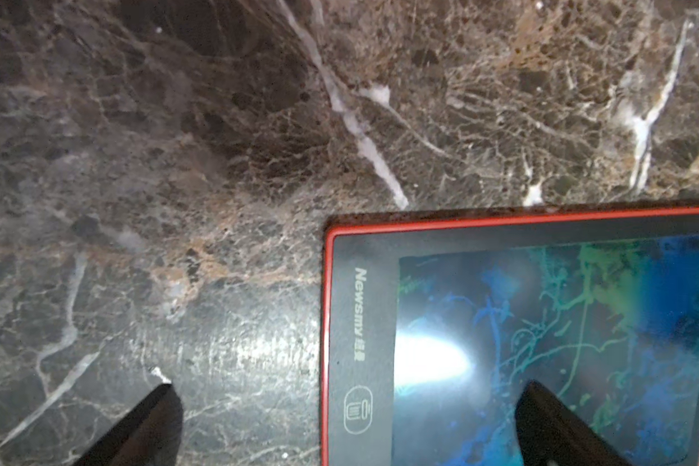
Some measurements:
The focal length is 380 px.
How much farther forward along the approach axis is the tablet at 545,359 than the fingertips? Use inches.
2.2 inches

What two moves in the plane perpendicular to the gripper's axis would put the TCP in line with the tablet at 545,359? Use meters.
right 0.088 meters, then down 0.051 meters

